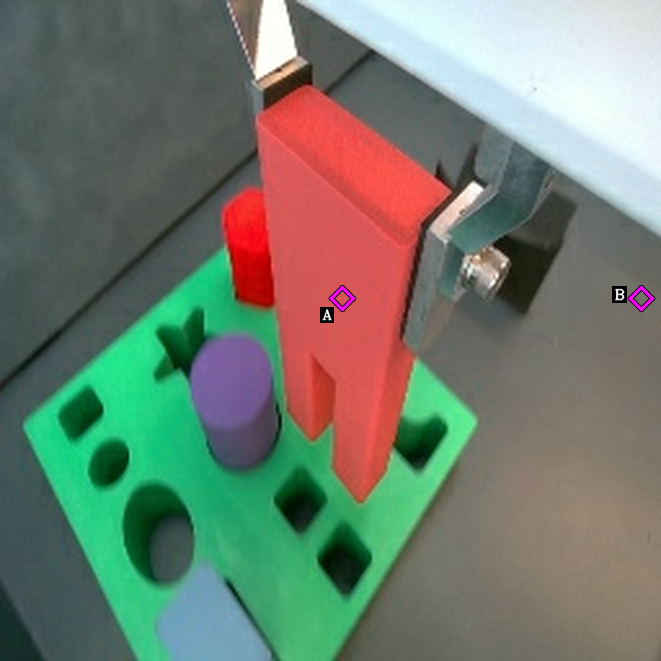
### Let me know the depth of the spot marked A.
0.146 metres

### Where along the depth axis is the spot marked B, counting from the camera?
0.404 metres

